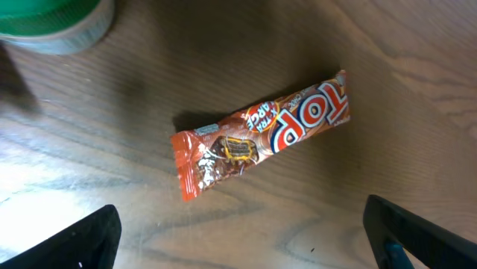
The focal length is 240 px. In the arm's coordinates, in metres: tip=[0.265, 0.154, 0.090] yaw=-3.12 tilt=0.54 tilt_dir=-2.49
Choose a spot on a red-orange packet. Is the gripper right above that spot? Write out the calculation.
Red-orange packet: at (219, 149)
Going straight down, the gripper lands at: (185, 170)
Offset right in the image ≈ 0.024 m
Offset up in the image ≈ 0.013 m
Image right, in the arm's axes = (cos(yaw), sin(yaw)) = (cos(-3.12), sin(-3.12)) = (-1.000, -0.022)
Image up, in the arm's axes = (-sin(yaw), cos(yaw)) = (0.022, -1.000)
Move = offset right × image right + offset up × image up = 0.024 × (-1.000, -0.022) + 0.013 × (0.022, -1.000) = (-0.024, -0.014) m
Target = tip + move = (0.265, 0.154) + (-0.024, -0.014) = (0.241, 0.140) m
Length of the move = √((-0.024)² + (-0.014)²) = 0.028 m
Lined up (within 0.02 m)? 0.028 ≥ 0.02, so no
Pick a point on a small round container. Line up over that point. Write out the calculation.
Small round container: at (57, 27)
Going straight down, the gripper lands at: (185, 170)
Offset right in the image ≈ -0.058 m
Offset up in the image ≈ 0.073 m
Image right, in the arm's axes = (cos(yaw), sin(yaw)) = (cos(-3.12), sin(-3.12)) = (-1.000, -0.022)
Image up, in the arm's axes = (-sin(yaw), cos(yaw)) = (0.022, -1.000)
Move = offset right × image right + offset up × image up = -0.058 × (-1.000, -0.022) + 0.073 × (0.022, -1.000) = (0.060, -0.072) m
Target = tip + move = (0.265, 0.154) + (0.060, -0.072) = (0.325, 0.082) m
Length of the move = √(0.060² + (-0.072)²) = 0.094 m
Lined up to begin with (within 0.02 m)? 0.094 ≥ 0.02, so no
